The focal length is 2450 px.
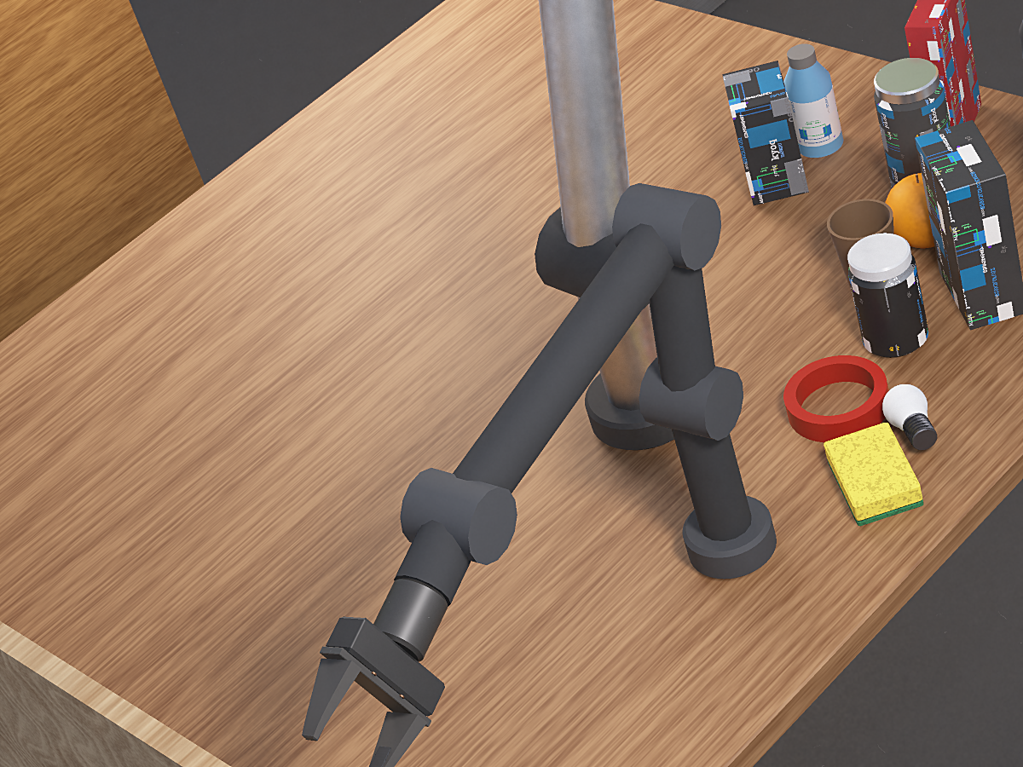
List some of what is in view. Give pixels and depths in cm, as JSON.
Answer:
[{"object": "sponge", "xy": [873, 474], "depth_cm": 224.7}, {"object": "bulb", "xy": [910, 415], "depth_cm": 228.6}]

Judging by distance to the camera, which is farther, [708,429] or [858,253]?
[858,253]

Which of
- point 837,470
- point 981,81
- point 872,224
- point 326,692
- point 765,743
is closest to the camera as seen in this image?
point 326,692

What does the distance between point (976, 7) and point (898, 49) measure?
0.18 meters

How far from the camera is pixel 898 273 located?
7.675ft

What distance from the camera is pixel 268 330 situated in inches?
106.61

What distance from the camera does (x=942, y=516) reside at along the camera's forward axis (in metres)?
2.22

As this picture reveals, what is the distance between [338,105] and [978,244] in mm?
978

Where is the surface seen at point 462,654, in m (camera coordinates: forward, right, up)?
(2.243, -0.045, -0.247)

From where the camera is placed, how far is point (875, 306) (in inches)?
92.91

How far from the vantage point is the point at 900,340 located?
2.38 m

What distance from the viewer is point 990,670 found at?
3325 millimetres

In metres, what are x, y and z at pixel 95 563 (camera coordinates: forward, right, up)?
(2.475, -0.419, -0.182)

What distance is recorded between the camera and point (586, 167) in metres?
2.23

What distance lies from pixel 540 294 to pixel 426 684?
824mm

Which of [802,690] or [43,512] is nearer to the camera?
[802,690]

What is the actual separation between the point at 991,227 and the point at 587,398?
424mm

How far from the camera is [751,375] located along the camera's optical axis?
2440mm
